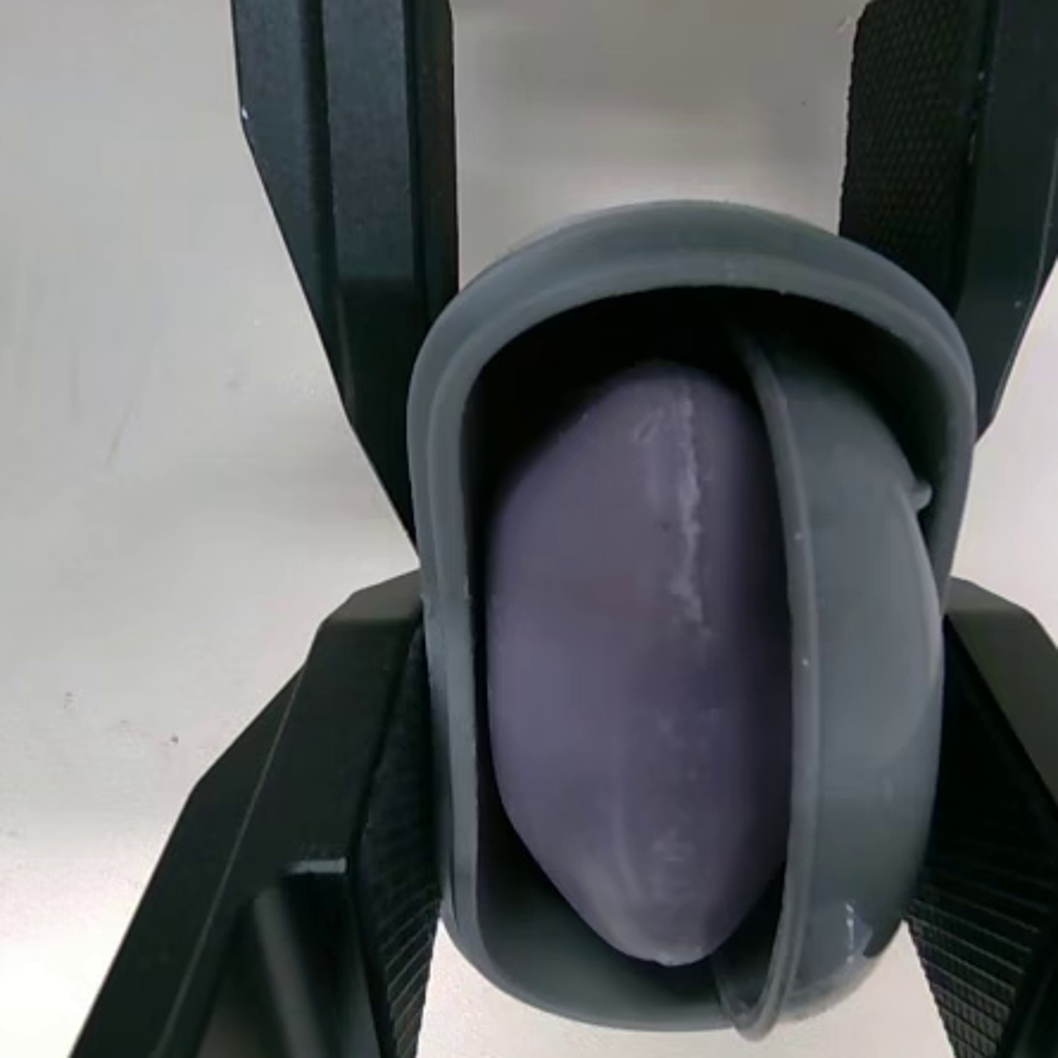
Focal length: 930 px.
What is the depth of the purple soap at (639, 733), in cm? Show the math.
Physical size ≈ 4.0 cm
Opposite edges: (631, 370), (645, 959)
Size in pixels = sqrt((645 - 631)^2 + (959 - 370)^2) = 589 px
Distance from the camera = focal length * physical size / size in pixels = 930 * 4.0 / 589 = 6.3 cm
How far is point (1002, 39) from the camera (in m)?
0.074
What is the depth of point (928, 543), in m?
0.072
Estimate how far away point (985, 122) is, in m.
0.074
